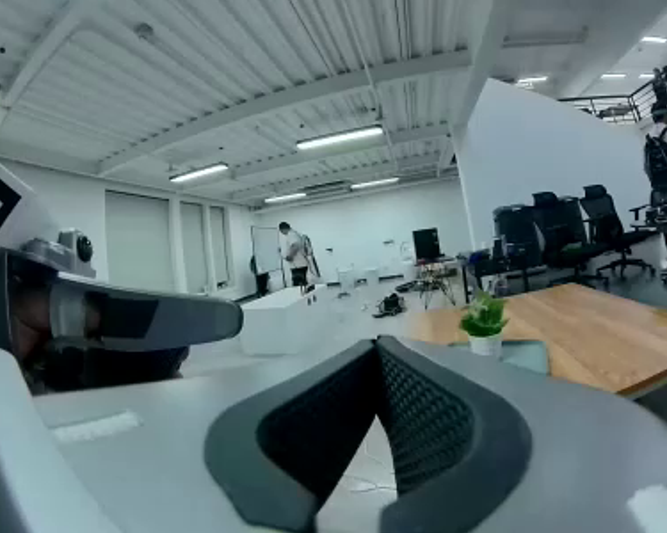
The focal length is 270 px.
**Question:** Report the depth value at the spot at pixel x=370, y=52. Reply in plain English.
**Answer:** Maybe 6.4 feet.

**Question:** Where in the image do you see the potted flower, and how far from the camera (in feet)?
**Answer:** x=484, y=324, 2.5 feet

